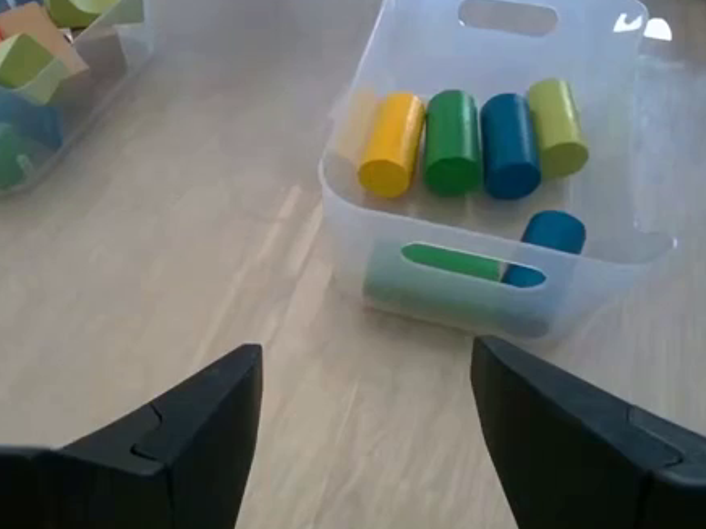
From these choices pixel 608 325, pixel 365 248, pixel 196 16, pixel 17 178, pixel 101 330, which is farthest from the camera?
pixel 196 16

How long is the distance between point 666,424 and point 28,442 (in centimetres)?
24.3

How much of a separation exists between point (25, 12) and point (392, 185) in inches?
10.33

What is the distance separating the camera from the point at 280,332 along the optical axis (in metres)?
0.259

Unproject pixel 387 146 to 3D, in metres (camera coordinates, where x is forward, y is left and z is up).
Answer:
(0.294, -0.018, 0.065)

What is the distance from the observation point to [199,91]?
0.363 meters

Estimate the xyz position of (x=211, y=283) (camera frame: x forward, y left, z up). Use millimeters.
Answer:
(273, 75, -10)

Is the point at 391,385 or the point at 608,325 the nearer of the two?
the point at 391,385

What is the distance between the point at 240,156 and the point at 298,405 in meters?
0.167

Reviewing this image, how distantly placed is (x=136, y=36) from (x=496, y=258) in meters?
0.303

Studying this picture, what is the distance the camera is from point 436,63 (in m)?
0.352

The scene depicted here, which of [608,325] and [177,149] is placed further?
[177,149]

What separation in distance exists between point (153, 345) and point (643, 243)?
0.878ft

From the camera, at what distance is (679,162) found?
34.7 centimetres

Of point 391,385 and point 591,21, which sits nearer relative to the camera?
point 391,385

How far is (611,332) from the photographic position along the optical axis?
273 mm

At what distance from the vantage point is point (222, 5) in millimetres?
428

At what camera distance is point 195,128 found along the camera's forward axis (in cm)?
34.1

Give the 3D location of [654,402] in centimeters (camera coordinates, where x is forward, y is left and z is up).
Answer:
(25.3, -13.8, -6.3)

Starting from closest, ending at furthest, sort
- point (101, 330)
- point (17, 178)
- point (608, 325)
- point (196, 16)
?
1. point (101, 330)
2. point (608, 325)
3. point (17, 178)
4. point (196, 16)

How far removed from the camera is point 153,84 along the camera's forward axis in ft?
1.195

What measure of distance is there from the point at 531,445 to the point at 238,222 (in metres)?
0.239

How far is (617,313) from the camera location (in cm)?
28.0
